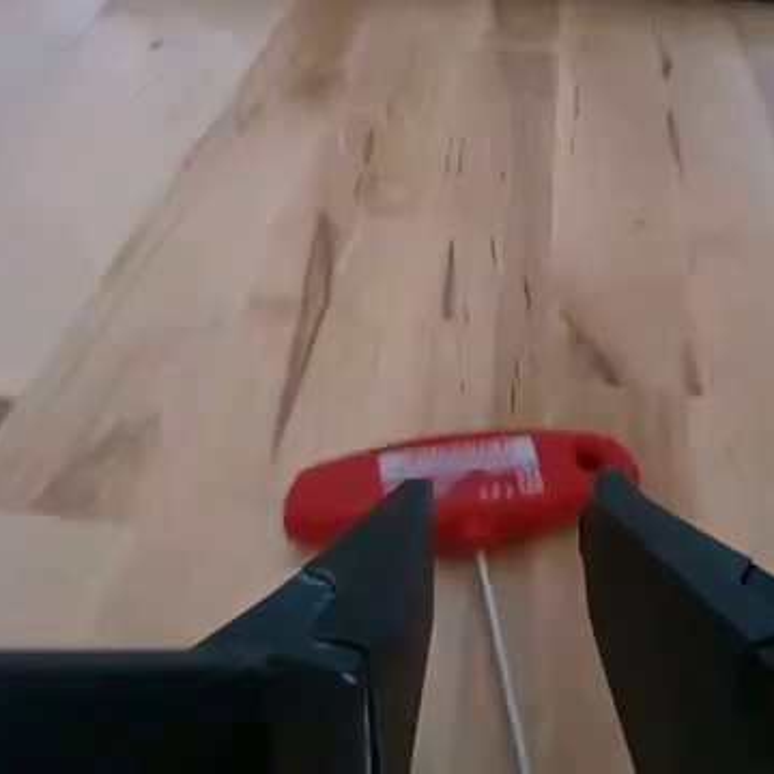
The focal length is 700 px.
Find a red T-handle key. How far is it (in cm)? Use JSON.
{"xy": [512, 476], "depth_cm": 15.4}
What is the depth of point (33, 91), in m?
0.294
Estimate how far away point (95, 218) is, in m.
0.236
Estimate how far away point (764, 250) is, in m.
0.238
